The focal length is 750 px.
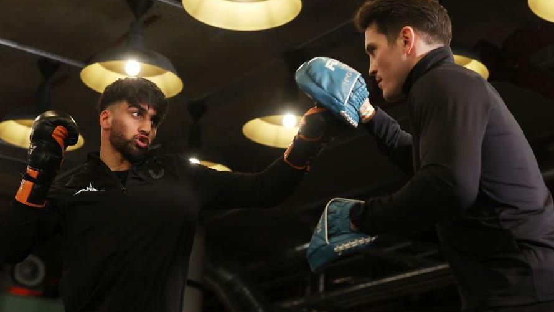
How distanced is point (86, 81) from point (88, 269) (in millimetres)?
2750

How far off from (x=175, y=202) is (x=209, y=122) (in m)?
4.55

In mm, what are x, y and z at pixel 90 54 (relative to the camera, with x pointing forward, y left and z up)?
(5970, 1478, 805)

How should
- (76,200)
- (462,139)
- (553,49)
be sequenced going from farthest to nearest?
(553,49)
(76,200)
(462,139)

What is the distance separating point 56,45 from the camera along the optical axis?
586 centimetres

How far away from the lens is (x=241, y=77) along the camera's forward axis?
6.07 metres

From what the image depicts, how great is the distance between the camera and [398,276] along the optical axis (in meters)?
8.69

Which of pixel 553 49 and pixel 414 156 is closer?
pixel 414 156

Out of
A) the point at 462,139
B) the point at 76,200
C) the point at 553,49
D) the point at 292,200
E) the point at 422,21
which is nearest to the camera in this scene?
the point at 462,139

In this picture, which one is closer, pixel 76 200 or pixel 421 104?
pixel 421 104

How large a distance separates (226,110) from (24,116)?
6.38 feet

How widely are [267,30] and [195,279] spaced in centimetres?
318

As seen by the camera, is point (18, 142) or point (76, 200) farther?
point (18, 142)

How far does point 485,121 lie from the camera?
182cm

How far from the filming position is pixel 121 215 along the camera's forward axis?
247cm

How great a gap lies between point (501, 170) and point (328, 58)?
0.73 metres

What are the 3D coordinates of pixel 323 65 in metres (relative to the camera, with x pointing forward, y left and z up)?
(2.33, -0.14, 0.28)

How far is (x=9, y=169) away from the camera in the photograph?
7.85 meters

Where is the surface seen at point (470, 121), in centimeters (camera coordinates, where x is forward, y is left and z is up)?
(178, -46, 8)

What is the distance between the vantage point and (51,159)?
2529 mm

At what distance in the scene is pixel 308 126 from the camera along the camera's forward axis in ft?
7.99

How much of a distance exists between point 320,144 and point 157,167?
598 millimetres

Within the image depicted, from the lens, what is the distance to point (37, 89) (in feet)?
20.6
